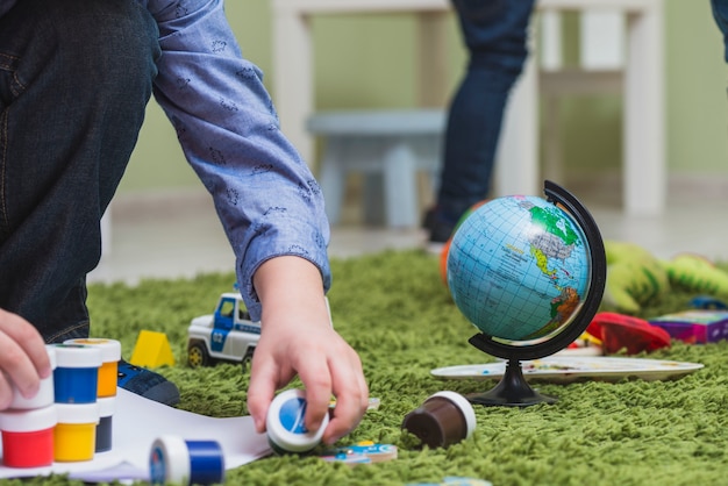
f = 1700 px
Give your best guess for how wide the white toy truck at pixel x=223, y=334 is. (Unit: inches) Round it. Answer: 2 in.
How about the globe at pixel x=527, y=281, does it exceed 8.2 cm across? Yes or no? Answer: Yes.
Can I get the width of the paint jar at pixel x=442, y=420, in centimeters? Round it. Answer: 3 cm.
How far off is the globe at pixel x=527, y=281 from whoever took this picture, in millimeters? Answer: 1211 mm.
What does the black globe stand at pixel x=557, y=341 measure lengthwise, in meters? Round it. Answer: 0.15 m.
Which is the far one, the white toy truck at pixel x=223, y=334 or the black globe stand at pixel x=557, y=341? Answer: The white toy truck.
